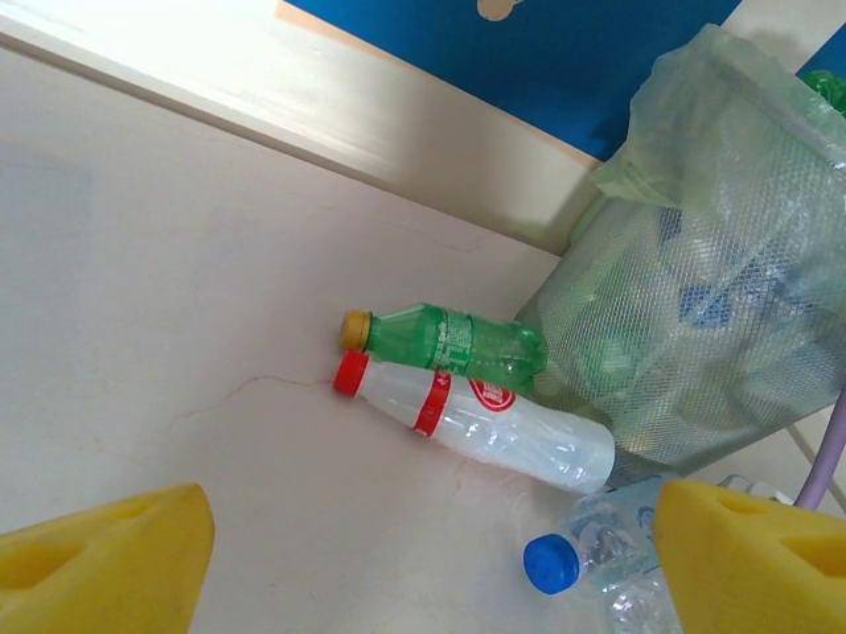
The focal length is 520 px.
Which one is more distant from the lens: the blue cap @ (550, 558) or the green bottle @ (424, 336)?
(A) the blue cap
(B) the green bottle
=> B
What is the longest measurement of the white red-capped bottle @ (480, 419)?
(A) 28.7 cm
(B) 14.3 cm
(C) 40.7 cm
(D) 20.3 cm
=> D
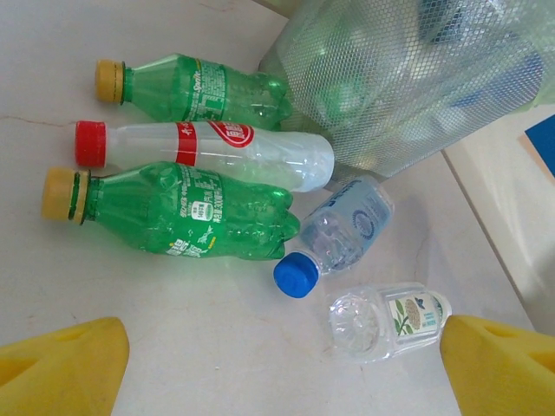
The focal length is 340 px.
Which one is more distant from the lens: the red cap @ (89, 132) or the white bottle @ (293, 160)?
(A) the white bottle
(B) the red cap
=> A
What is the longest measurement of the green bottle @ (170, 208)?
(A) 3.4 cm
(B) 15.9 cm
(C) 7.4 cm
(D) 34.3 cm
=> B
